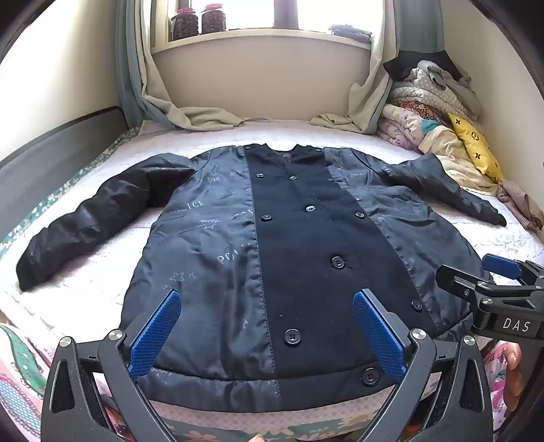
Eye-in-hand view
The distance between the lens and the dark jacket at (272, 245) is 22.0 centimetres.
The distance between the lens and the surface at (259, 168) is 41.4 centimetres.
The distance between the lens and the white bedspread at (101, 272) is 21.9 centimetres.
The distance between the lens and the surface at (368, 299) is 9.5 centimetres.
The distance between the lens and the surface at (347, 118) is 93.4 centimetres.
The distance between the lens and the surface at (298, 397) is 11.3 centimetres.
